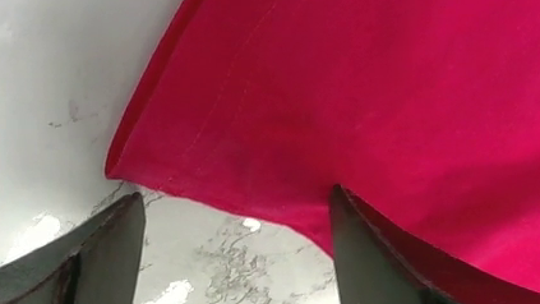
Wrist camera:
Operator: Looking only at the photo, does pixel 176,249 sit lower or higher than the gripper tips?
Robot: lower
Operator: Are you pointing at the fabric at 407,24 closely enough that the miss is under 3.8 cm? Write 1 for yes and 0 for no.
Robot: 0
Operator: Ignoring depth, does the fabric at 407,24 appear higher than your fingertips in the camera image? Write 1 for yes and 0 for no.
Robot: 1
